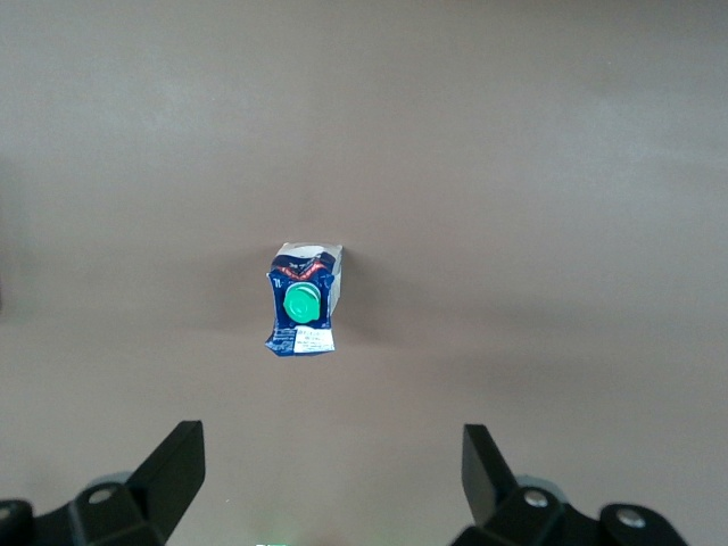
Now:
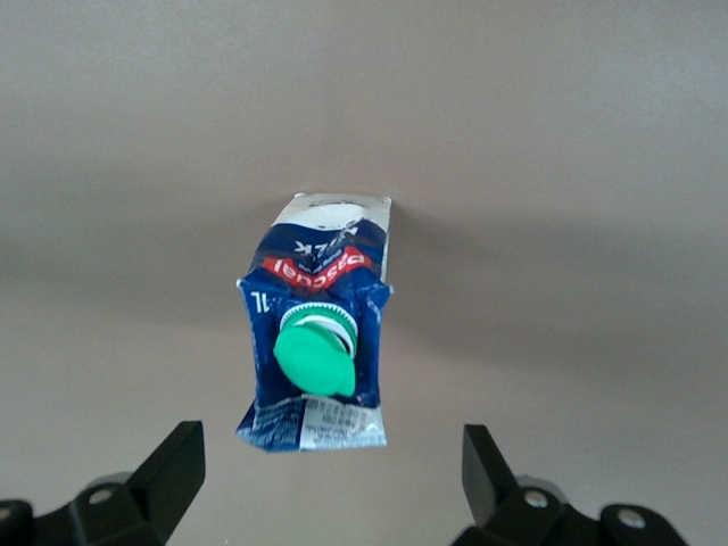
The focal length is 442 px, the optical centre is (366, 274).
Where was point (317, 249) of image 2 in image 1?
[300, 266]
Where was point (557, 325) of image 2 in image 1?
[448, 322]
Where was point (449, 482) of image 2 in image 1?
[389, 440]
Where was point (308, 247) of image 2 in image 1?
[296, 265]
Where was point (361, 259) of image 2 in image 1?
[321, 265]
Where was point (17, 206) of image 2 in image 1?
[106, 253]
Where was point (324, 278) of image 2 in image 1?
[305, 275]
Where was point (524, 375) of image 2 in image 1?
[432, 357]
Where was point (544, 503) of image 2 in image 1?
on the gripper
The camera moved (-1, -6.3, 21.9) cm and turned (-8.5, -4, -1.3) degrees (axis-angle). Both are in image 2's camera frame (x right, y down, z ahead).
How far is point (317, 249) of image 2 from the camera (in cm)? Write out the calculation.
In image 1: (300, 266)
Lens distortion: small
With the camera's turn undone = (300, 266) rotated by (8.5, 4, 1.3) degrees = (332, 199)
Parallax in y = 199 - 249 = -50 px
Pixels from centre = 199 - 274 = -75 px
Depth = (focal length × move down - pixels from centre × move ahead) / parallax = (442 × (-6.3) - (-75) × 21.9) / (-50) = (-2784.6 - (-1642.5)) / (-50) = -1142.1 / (-50) = 22.8 cm
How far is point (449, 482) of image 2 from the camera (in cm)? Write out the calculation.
In image 1: (389, 440)
Lens distortion: small
With the camera's turn undone = (389, 440) rotated by (8.5, 4, 1.3) degrees = (416, 370)
Parallax in y = 370 - 482 = -112 px
Pixels from centre = 370 - 274 = 96 px
Depth = (focal length × move down - pixels from centre × move ahead) / parallax = (442 × (-6.3) - 96 × 21.9) / (-112) = (-2784.6 - 2102.4) / (-112) = -4887 / (-112) = 43.6 cm
